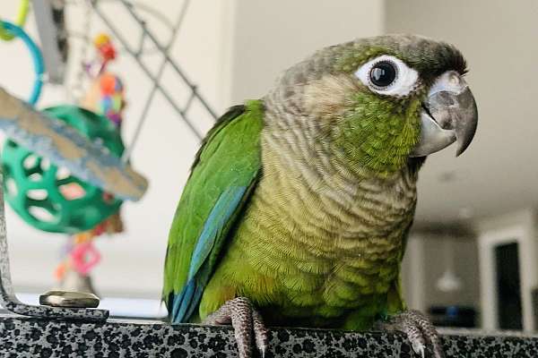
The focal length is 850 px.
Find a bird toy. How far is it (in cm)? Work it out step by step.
Position in the image: (109, 109)
Edge pixels: (79, 288), (108, 36)
Span in the image = √((108 - 79)² + (288 - 36)²) = 254 px
Physical span ≈ 16.7 cm
Distance = focal length × physical span / span in the image = 850 × 16.7 / 254 = 55.9 cm
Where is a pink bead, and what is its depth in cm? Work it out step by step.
Position in the image: (84, 257)
Edge pixels: (80, 273), (90, 242)
Span in the image = √((90 - 80)² + (273 - 242)²) = 33 px
Physical span ≈ 2.5 cm
Distance = focal length × physical span / span in the image = 850 × 2.5 / 33 = 64.4 cm
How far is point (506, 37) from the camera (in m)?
0.83
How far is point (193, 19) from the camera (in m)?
0.76
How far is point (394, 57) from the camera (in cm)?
35.5
